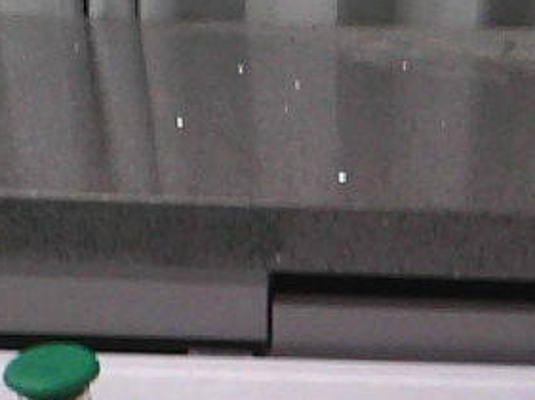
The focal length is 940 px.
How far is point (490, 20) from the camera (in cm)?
106.9
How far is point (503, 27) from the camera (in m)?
1.084
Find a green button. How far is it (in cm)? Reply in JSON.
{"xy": [52, 372], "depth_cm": 38.1}
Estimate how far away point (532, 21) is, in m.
1.073
